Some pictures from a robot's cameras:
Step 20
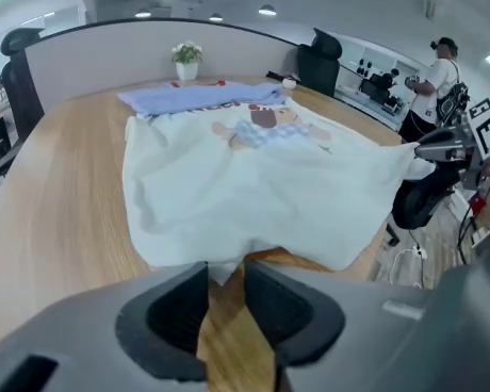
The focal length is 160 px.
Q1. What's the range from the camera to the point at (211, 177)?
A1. 0.169m

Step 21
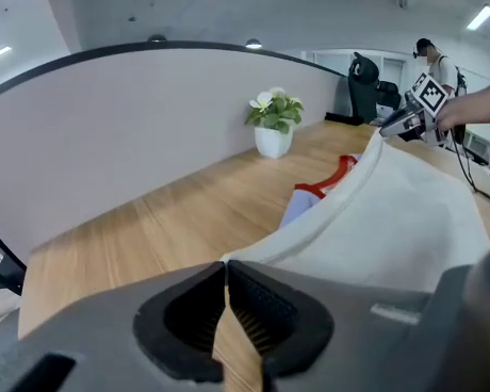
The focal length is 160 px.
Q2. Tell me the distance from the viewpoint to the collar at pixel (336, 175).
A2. 0.283m

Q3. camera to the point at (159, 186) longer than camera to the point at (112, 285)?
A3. yes

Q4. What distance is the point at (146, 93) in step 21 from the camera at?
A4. 0.186m

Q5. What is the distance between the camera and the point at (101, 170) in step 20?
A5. 0.148m

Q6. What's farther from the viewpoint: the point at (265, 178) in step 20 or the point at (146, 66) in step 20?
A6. the point at (146, 66) in step 20

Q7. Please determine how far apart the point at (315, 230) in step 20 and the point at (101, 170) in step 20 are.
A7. 0.250m

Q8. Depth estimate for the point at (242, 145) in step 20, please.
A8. 0.221m

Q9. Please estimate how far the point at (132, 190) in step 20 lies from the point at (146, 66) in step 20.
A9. 0.628m

